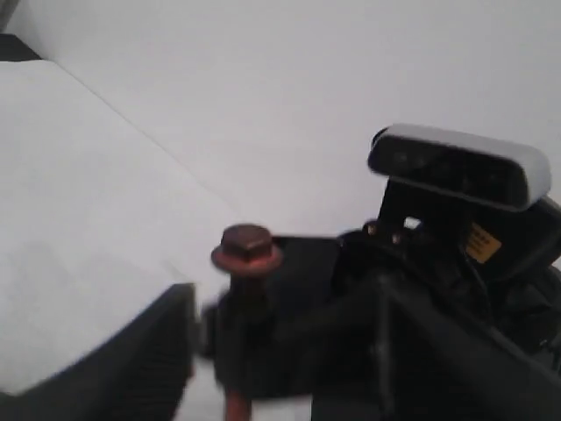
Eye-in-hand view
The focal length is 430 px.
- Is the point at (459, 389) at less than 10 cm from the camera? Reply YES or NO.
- YES
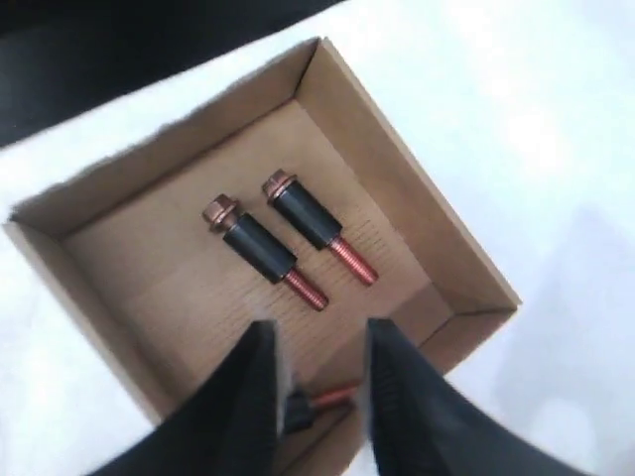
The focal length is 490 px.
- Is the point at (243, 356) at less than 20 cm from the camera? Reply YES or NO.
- YES
